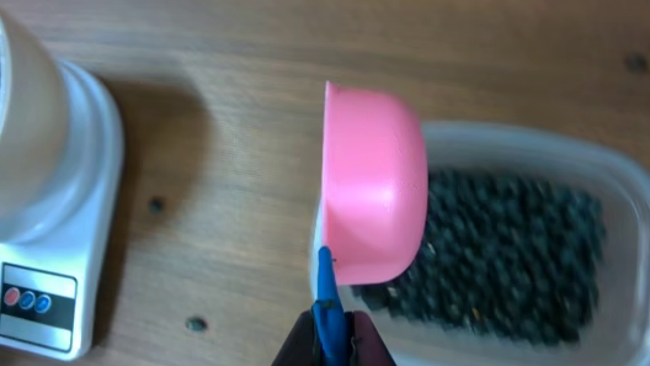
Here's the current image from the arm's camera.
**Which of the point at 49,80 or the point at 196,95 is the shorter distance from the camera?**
the point at 49,80

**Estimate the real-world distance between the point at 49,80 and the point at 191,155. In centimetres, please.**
about 9.9 centimetres

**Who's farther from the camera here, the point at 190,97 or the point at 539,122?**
the point at 190,97

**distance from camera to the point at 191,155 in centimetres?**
about 30.4 centimetres

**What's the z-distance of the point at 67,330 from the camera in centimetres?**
about 28.7 centimetres

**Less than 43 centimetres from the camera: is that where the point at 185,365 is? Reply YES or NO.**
YES

